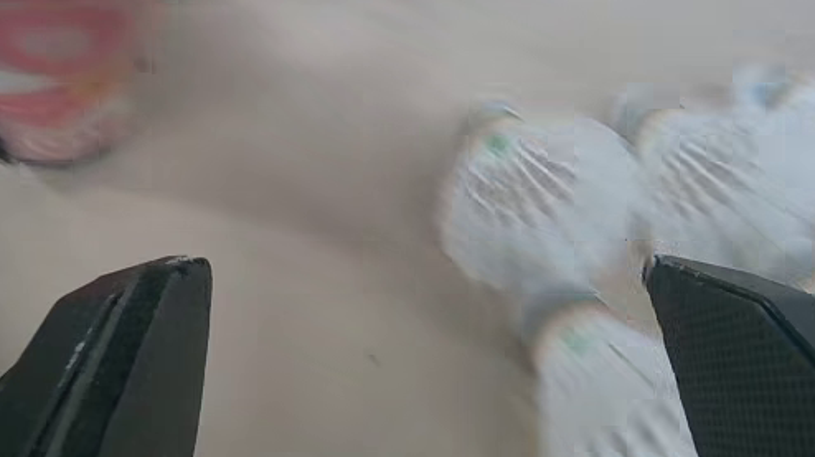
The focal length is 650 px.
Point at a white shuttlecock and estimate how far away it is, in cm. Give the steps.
Position in the image: (540, 202)
Edge pixels: (451, 171), (631, 235)
Span in pixels = sqrt((631 - 451)**2 + (235 - 171)**2) = 191 px
Actual span ~ 6.4 cm
Distance = focal length * actual span / span in pixels = 650 * 6.4 / 191 = 21.8 cm
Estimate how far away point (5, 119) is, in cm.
21.2
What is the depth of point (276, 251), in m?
0.210
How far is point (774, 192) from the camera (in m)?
0.195
